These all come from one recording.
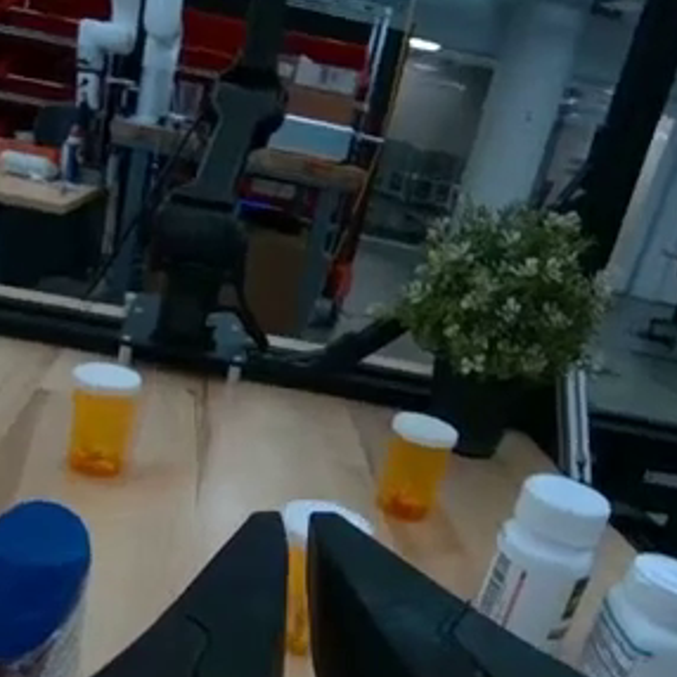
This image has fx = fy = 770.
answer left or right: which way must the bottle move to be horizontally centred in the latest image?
left
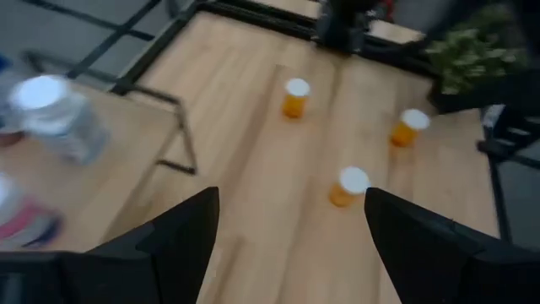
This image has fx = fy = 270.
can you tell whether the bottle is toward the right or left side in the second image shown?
left
